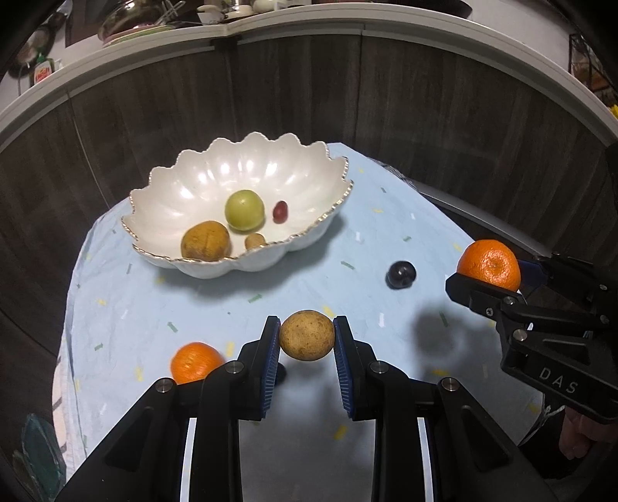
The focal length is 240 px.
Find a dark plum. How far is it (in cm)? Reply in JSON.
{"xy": [401, 274], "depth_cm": 21.6}
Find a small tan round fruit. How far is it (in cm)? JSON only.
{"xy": [306, 335], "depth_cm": 10.4}
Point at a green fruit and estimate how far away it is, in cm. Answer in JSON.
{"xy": [244, 210], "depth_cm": 25.6}
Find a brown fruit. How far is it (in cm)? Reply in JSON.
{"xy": [206, 241], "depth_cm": 21.2}
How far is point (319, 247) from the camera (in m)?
0.268
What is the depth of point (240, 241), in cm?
26.7
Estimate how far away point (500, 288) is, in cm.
9.6
